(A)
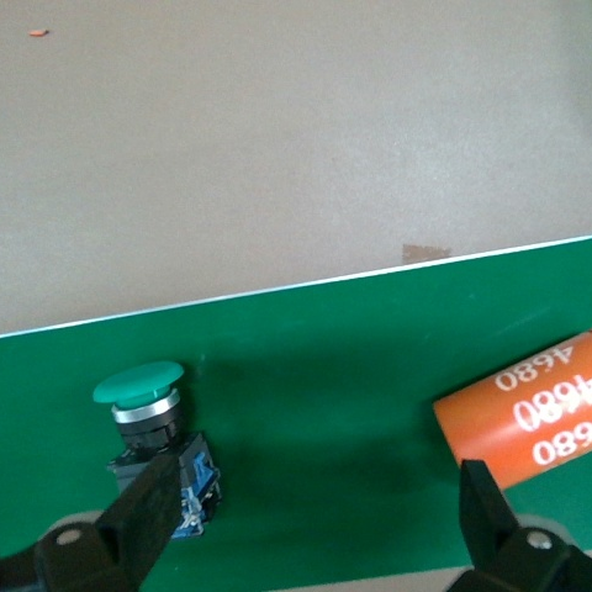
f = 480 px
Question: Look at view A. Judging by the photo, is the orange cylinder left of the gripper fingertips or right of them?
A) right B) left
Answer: A

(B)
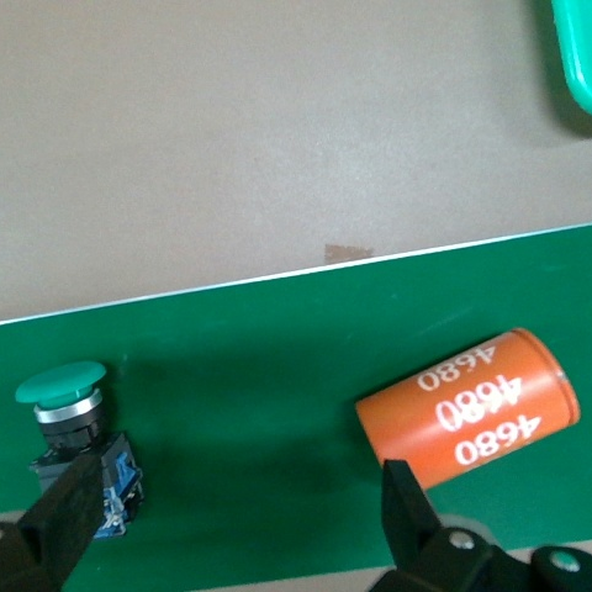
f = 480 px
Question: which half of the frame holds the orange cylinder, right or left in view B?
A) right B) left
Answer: A

